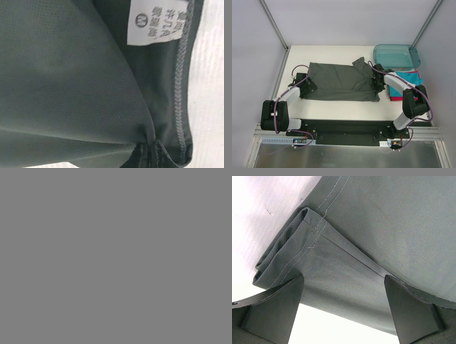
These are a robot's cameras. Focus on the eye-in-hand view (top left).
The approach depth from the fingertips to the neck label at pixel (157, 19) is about 3.7 centimeters.
